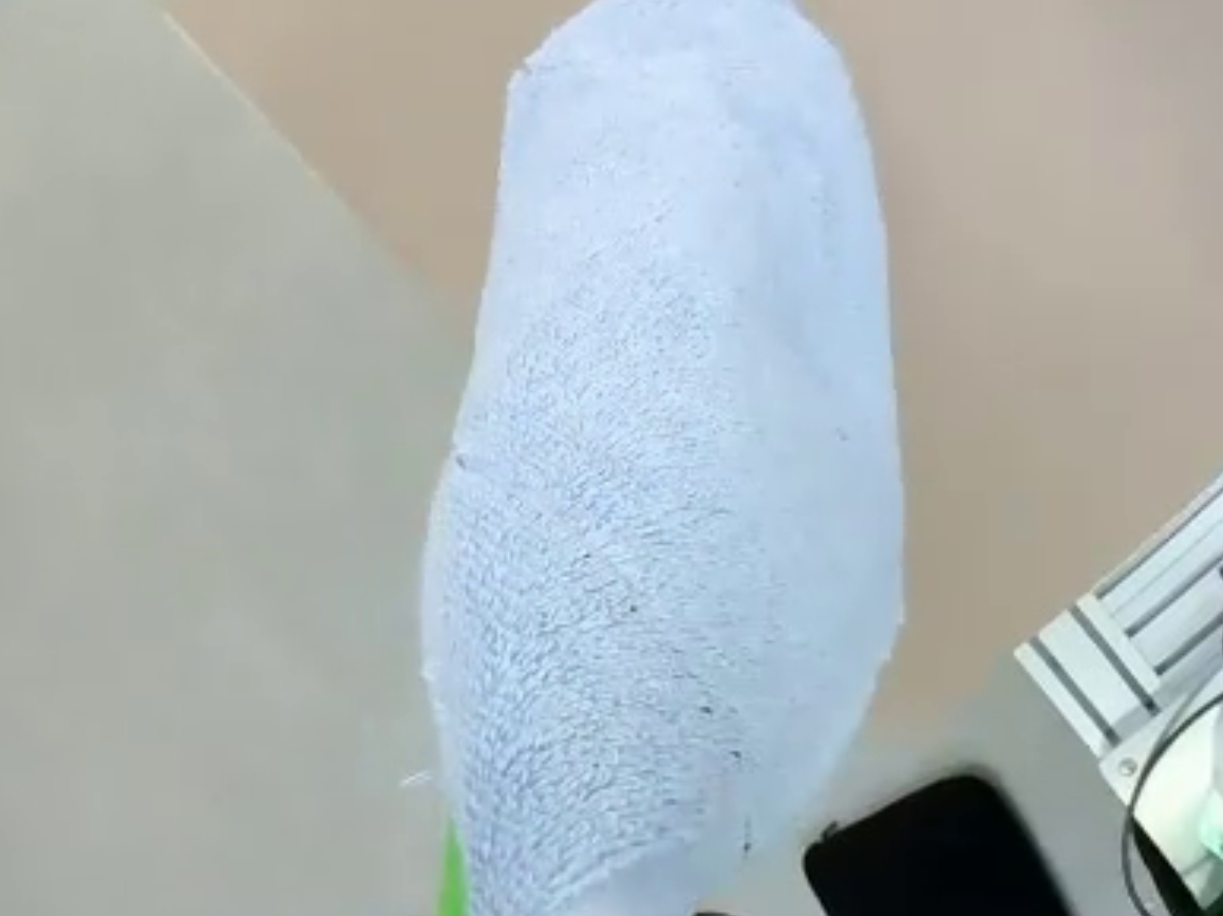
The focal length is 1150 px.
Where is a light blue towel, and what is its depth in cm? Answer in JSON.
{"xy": [676, 511], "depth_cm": 14.0}
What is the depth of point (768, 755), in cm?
13.0
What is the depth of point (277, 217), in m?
1.575
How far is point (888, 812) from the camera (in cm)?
122.6
